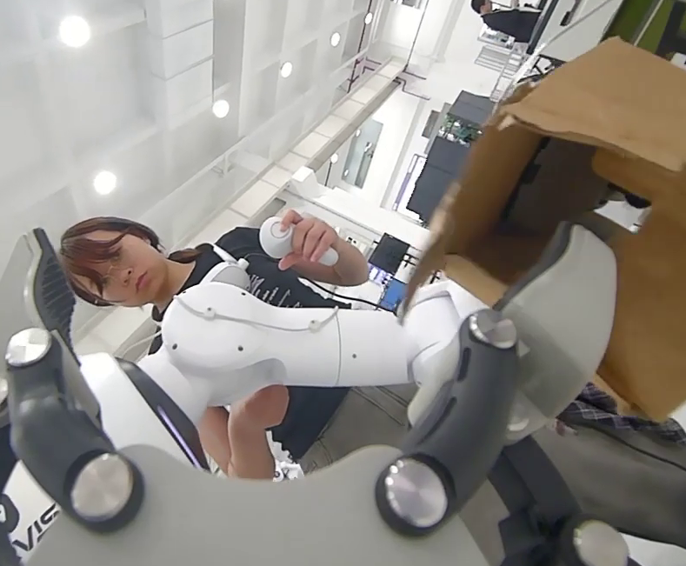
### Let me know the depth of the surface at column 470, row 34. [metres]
4.905 m

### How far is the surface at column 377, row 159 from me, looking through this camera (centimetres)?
577.6 cm

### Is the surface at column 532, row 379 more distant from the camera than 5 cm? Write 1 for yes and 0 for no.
1

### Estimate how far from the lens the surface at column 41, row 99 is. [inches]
112.5 in

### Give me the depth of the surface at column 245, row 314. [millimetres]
476 mm

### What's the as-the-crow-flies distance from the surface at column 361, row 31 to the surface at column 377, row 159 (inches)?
77.1 in

